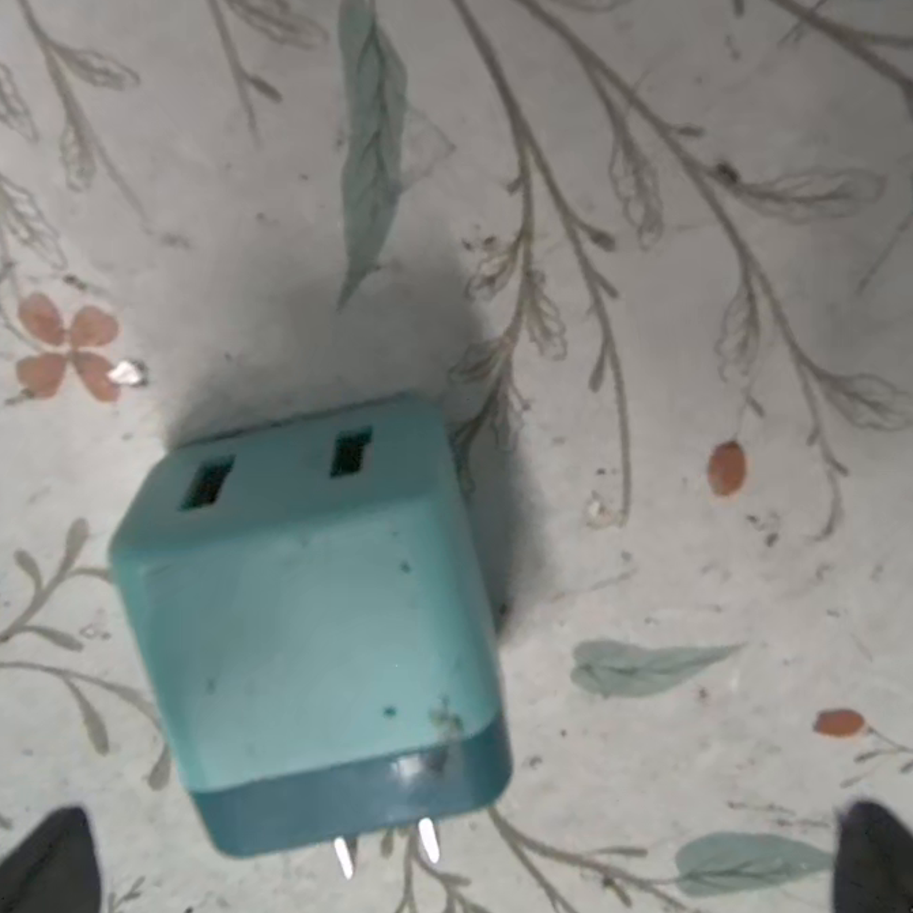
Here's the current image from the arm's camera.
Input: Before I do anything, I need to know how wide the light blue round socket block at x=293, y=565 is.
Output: About 4.0 centimeters
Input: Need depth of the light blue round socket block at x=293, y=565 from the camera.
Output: About 10.3 centimeters
